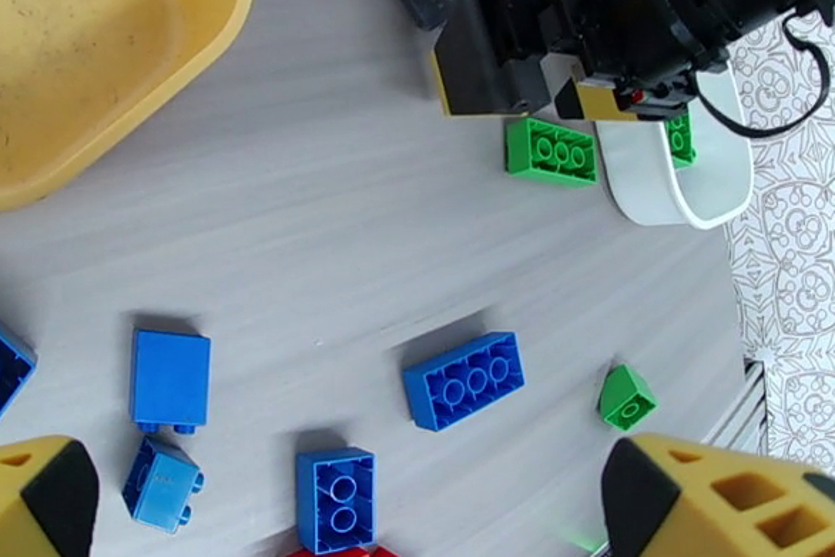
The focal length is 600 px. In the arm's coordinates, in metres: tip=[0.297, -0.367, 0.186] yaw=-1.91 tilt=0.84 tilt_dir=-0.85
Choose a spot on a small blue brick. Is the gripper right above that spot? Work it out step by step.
Small blue brick: pixel (161, 483)
Going straight down, the gripper lands at: (147, 395)
Error right in the image: about 0.002 m
Error up in the image: about -0.034 m
Image right, in the arm's axes = (cos(yaw), sin(yaw)) = (cos(-1.91), sin(-1.91)) = (-0.333, -0.943)
Image up, in the arm's axes = (-sin(yaw), cos(yaw)) = (0.943, -0.333)
Move = error right * image right + error up * image up = 0.002 * (-0.333, -0.943) + (-0.034) * (0.943, -0.333) = (-0.033, 0.009) m
New position = tip + move = (0.297, -0.367) + (-0.033, 0.009) = (0.264, -0.358) m
Distance to move = sqrt((-0.033)^2 + 0.009^2) = 0.034 m
Lined up (within 0.02 m)? 0.034 >= 0.02, so no
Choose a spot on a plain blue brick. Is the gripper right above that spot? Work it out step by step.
Plain blue brick: pixel (170, 379)
Going straight down, the gripper lands at: (147, 395)
Error right in the image: about 0.010 m
Error up in the image: about 0.007 m
Image right, in the arm's axes = (cos(yaw), sin(yaw)) = (cos(-1.91), sin(-1.91)) = (-0.333, -0.943)
Image up, in the arm's axes = (-sin(yaw), cos(yaw)) = (0.943, -0.333)
Move = error right * image right + error up * image up = 0.010 * (-0.333, -0.943) + 0.007 * (0.943, -0.333) = (0.003, -0.012) m
New position = tip + move = (0.297, -0.367) + (0.003, -0.012) = (0.300, -0.379) m
Distance to move = sqrt(0.003^2 + (-0.012)^2) = 0.012 m
Lined up (within 0.02 m)? 0.012 < 0.02, so yes
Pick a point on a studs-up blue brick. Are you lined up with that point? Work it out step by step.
Studs-up blue brick: pixel (335, 500)
Going straight down, the gripper lands at: (147, 395)
Error right in the image: about 0.085 m
Error up in the image: about -0.052 m
Image right, in the arm's axes = (cos(yaw), sin(yaw)) = (cos(-1.91), sin(-1.91)) = (-0.333, -0.943)
Image up, in the arm's axes = (-sin(yaw), cos(yaw)) = (0.943, -0.333)
Move = error right * image right + error up * image up = 0.085 * (-0.333, -0.943) + (-0.052) * (0.943, -0.333) = (-0.077, -0.063) m
New position = tip + move = (0.297, -0.367) + (-0.077, -0.063) = (0.220, -0.430) m
Distance to move = sqrt((-0.077)^2 + (-0.063)^2) = 0.099 m
Lined up (within 0.02 m)? 0.099 >= 0.02, so no
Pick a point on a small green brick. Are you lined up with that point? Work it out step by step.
Small green brick: pixel (627, 396)
Going straight down, the gripper lands at: (147, 395)
Error right in the image: about 0.302 m
Error up in the image: about -0.023 m
Image right, in the arm's axes = (cos(yaw), sin(yaw)) = (cos(-1.91), sin(-1.91)) = (-0.333, -0.943)
Image up, in the arm's axes = (-sin(yaw), cos(yaw)) = (0.943, -0.333)
Move = error right * image right + error up * image up = 0.302 * (-0.333, -0.943) + (-0.023) * (0.943, -0.333) = (-0.122, -0.277) m
New position = tip + move = (0.297, -0.367) + (-0.122, -0.277) = (0.175, -0.644) m
Distance to move = sqrt((-0.122)^2 + (-0.277)^2) = 0.303 m
Lined up (within 0.02 m)? 0.303 >= 0.02, so no
